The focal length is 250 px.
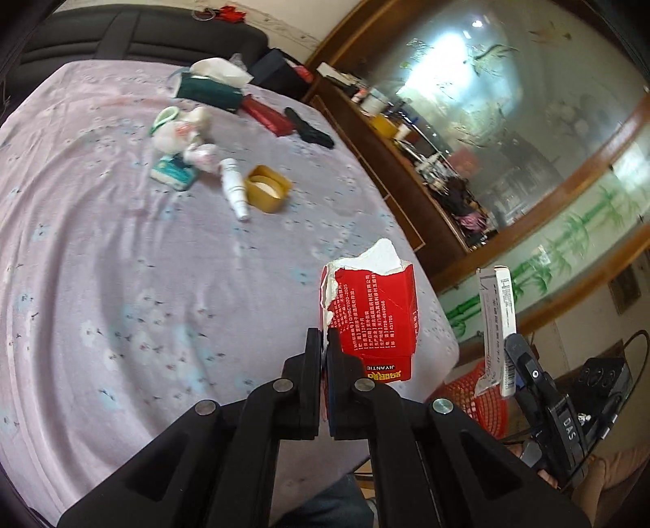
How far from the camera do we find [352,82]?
0.929 m

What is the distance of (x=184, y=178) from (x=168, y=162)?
0.034 m

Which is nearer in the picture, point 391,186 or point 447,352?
point 447,352

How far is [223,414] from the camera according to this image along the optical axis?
0.066 m

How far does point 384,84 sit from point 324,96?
1.027 ft

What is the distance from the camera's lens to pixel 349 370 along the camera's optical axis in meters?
0.090

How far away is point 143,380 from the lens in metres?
0.149

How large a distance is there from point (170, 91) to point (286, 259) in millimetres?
453

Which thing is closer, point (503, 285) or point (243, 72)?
point (503, 285)

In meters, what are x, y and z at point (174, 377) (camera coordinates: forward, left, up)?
(0.168, 0.125, -0.090)

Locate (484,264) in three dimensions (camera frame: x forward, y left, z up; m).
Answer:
(0.623, -0.473, 0.017)

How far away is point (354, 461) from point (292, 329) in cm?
17.1

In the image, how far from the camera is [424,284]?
0.529m

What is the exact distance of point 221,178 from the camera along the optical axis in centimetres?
32.6

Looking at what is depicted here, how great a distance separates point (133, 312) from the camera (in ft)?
0.561

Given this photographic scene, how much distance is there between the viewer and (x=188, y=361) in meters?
0.184

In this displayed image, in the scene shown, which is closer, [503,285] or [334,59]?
[503,285]
